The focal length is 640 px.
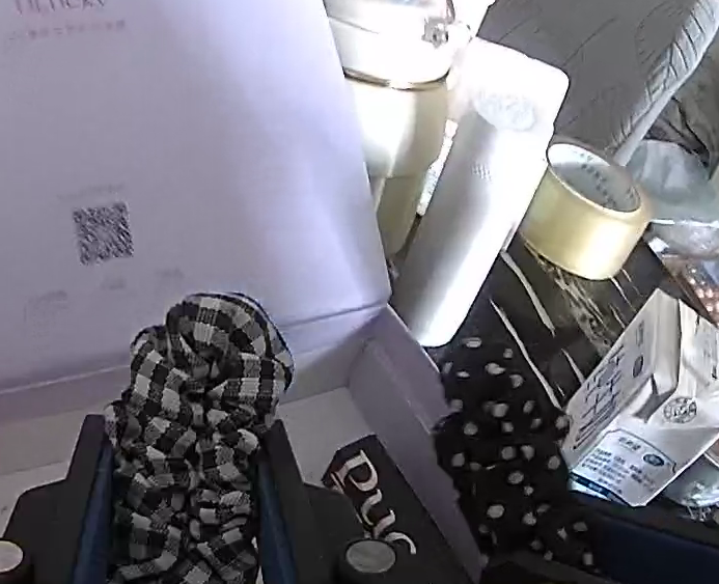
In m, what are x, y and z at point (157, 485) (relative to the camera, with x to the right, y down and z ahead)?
(-0.033, 0.033, 0.100)

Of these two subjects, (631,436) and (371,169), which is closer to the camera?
(631,436)

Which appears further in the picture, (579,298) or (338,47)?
(579,298)

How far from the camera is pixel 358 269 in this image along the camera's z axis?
10.08 inches

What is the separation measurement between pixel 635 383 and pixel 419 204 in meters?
0.165

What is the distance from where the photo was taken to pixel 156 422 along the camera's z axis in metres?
0.102

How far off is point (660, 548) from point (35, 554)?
0.126m

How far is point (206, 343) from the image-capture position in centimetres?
10.6

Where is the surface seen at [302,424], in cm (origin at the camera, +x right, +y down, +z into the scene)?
(-2.4, 5.8, 27.4)

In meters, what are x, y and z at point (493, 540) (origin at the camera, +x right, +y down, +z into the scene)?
(0.032, 0.054, 0.133)

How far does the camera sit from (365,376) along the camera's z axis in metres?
0.282

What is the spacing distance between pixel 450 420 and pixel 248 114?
0.145 meters

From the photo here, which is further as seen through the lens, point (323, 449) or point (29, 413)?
point (323, 449)

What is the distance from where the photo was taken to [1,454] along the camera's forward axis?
0.203m

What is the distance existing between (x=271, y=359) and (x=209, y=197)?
0.124m

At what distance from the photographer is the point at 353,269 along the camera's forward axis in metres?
0.255

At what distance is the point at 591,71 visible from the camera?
0.573 metres

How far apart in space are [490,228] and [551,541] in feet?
0.585

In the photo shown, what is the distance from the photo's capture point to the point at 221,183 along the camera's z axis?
0.226 metres

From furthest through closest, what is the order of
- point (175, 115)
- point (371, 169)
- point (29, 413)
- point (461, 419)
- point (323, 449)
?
point (371, 169), point (323, 449), point (175, 115), point (29, 413), point (461, 419)

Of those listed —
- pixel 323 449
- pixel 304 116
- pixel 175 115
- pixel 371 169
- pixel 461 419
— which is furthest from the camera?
pixel 371 169

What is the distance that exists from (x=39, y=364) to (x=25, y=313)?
0.70 inches

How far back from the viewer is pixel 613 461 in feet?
0.696
